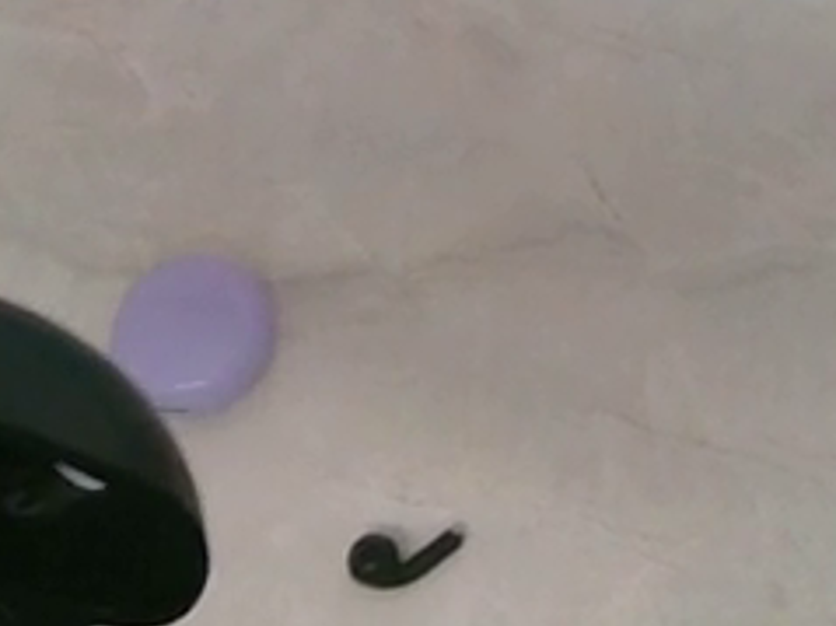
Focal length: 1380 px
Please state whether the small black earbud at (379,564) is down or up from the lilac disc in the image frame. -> down
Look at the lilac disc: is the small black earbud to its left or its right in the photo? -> right
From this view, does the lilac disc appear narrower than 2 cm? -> no
